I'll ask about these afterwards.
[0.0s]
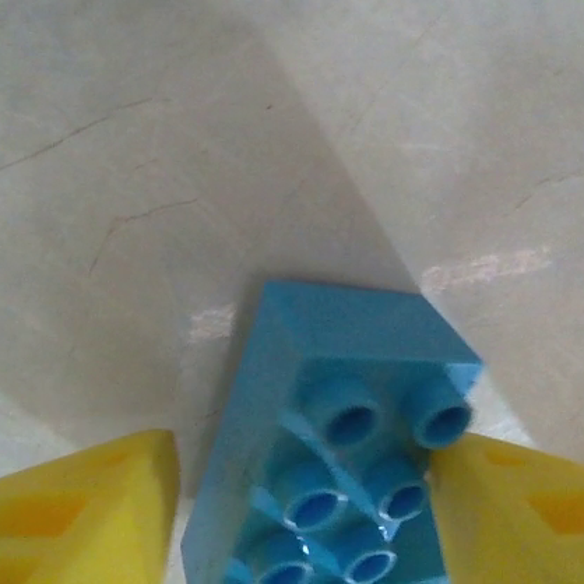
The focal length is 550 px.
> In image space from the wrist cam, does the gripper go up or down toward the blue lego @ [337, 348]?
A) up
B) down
A)
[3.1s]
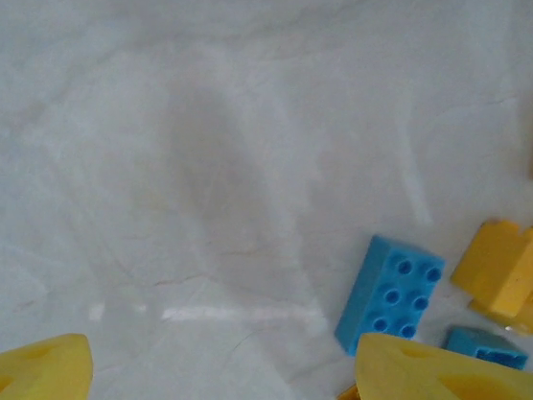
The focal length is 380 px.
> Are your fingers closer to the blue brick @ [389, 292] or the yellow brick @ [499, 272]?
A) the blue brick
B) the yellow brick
A)
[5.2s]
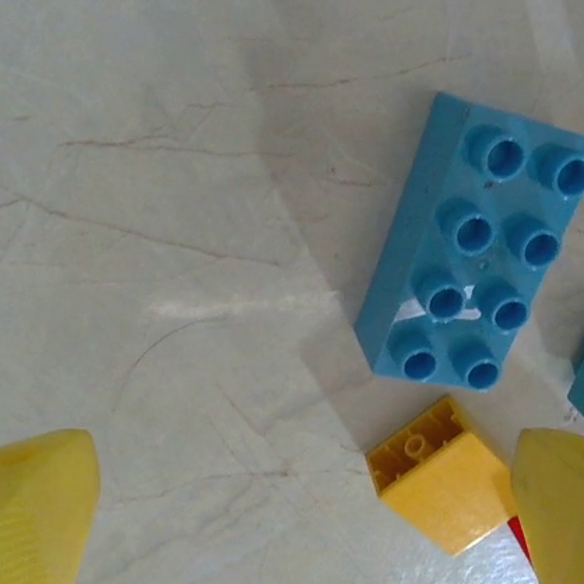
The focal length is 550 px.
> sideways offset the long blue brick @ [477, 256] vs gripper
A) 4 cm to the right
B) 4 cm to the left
A)
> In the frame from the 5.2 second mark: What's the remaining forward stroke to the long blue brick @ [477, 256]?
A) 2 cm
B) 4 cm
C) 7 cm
B)
